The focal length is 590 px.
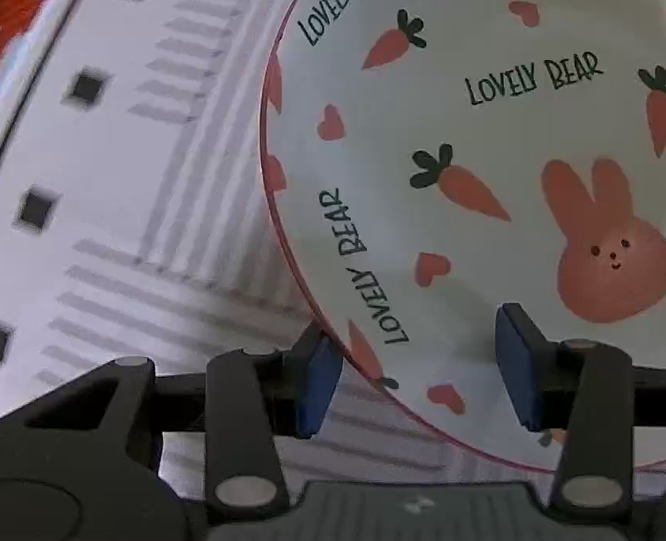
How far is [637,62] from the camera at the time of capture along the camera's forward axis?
0.17m

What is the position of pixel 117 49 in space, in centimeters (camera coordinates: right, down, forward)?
(-9.2, -8.8, 22.2)

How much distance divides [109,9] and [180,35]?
3.8cm

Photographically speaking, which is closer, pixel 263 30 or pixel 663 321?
pixel 663 321

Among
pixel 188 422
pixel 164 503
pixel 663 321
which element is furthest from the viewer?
pixel 663 321

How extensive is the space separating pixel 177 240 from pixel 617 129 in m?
0.15

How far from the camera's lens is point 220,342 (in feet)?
0.66

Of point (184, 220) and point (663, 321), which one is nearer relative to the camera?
point (663, 321)

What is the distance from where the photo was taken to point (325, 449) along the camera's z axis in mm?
196

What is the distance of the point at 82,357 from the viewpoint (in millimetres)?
197

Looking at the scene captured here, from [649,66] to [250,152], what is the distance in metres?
0.15

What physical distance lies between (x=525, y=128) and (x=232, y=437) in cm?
13.4

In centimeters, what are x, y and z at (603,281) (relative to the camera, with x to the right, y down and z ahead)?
(8.1, 0.5, 16.6)

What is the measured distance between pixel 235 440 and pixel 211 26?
0.19 metres

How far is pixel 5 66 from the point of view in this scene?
21.9 cm

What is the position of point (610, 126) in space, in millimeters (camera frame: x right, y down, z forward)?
(89, -45, 171)

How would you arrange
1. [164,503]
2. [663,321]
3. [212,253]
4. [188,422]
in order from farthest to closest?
[212,253] → [663,321] → [188,422] → [164,503]

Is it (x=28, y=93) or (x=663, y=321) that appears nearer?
(x=663, y=321)

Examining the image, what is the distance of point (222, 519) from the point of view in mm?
64

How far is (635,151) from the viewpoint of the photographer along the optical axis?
6.72 inches

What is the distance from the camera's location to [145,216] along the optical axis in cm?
20.8

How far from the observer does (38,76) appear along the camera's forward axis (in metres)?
0.22
